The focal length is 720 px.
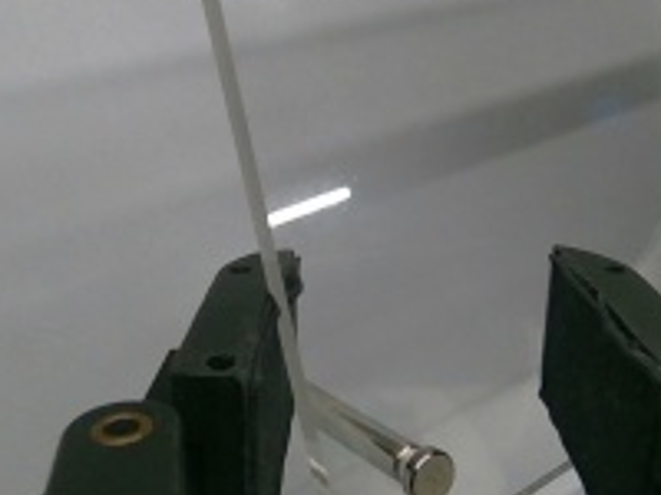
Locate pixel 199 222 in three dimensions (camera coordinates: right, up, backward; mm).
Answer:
(-31, 6, -173)

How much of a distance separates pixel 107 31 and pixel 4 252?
0.255ft

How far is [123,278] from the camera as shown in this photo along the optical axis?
16.0 centimetres

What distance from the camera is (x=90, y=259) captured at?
161mm

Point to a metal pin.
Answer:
[385,450]

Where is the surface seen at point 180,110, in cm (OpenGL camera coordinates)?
(-4.0, 3.6, -19.3)

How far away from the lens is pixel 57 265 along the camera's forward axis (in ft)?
0.518

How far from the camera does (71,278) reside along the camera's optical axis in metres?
0.157

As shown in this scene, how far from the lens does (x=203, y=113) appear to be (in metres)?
0.194

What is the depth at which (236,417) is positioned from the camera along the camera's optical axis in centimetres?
7.3

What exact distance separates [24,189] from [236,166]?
0.166ft

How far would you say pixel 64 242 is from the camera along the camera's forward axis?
0.162m

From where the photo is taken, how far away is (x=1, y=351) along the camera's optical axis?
0.472 ft
